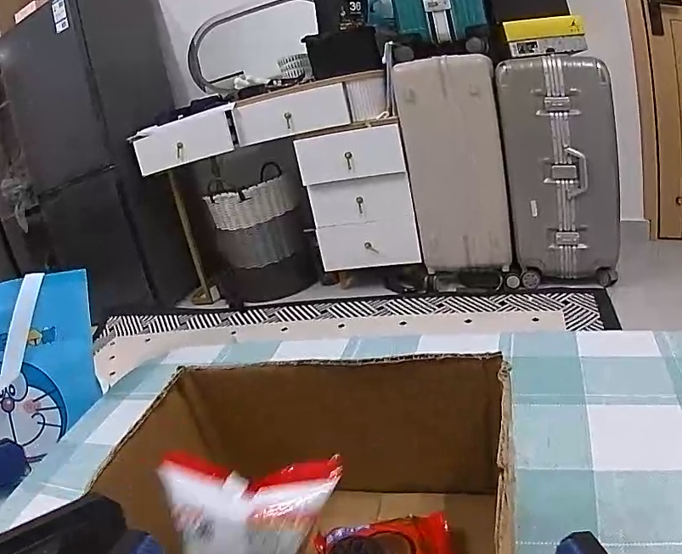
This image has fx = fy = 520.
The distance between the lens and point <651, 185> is 2.1 metres.
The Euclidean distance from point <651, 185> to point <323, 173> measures 1.5 metres.
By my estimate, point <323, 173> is 1.8 metres from the camera.
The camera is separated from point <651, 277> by 1.8 metres.
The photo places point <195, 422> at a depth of 0.3 metres.
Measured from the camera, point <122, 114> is 2.1 metres away.
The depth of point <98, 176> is 2.1 metres.
